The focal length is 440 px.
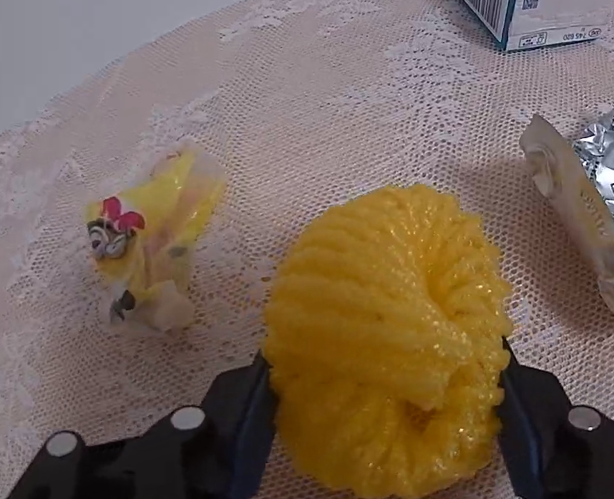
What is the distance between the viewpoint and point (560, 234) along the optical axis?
13.6cm

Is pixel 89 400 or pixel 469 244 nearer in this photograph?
pixel 469 244

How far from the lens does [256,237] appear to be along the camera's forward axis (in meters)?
0.157

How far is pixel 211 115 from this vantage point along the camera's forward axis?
0.188 metres

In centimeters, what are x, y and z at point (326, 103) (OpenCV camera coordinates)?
(0.7, -6.1, 17.9)

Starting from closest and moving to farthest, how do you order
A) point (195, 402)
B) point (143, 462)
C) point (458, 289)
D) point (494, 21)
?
1. point (143, 462)
2. point (458, 289)
3. point (195, 402)
4. point (494, 21)

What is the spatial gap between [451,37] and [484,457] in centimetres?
18.2

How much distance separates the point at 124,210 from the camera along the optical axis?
13.3cm

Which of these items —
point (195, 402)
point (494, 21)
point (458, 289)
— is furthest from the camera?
point (494, 21)

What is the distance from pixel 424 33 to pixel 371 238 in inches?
5.63

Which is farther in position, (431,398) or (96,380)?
(96,380)

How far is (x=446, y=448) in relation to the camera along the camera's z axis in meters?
0.083

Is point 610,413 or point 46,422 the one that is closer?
point 610,413

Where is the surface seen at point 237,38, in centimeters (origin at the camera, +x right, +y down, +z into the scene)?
(-4.0, -10.9, 21.1)

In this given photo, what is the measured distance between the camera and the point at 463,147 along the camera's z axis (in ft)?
0.519

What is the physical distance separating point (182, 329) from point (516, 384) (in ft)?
0.352

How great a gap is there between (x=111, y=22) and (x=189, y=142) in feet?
0.344

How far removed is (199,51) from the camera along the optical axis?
212 millimetres

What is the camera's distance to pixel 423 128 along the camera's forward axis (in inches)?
6.48

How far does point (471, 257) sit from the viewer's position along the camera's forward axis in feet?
0.321

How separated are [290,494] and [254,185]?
109 mm

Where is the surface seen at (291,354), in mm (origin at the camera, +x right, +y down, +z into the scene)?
(-4, 23, 96)

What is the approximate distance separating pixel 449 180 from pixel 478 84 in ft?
0.179
